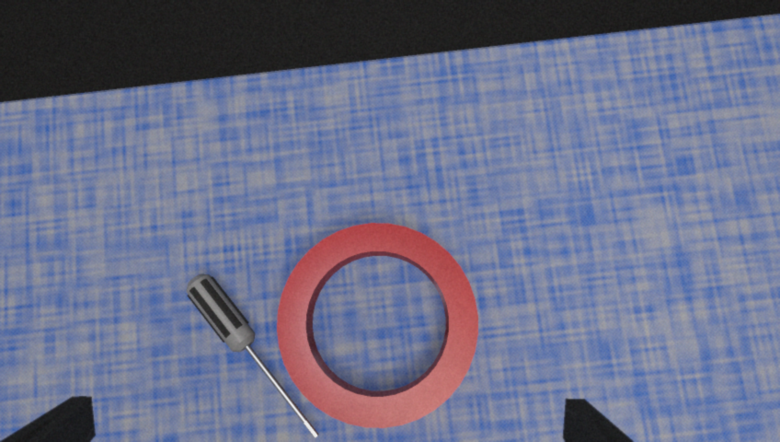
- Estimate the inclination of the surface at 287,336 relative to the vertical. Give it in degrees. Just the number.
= 90
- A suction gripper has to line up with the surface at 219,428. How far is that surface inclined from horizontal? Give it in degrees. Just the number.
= 0
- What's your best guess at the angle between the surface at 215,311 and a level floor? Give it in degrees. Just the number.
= 7
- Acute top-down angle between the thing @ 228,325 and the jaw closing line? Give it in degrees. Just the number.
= 50
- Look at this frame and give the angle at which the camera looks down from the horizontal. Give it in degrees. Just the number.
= 80
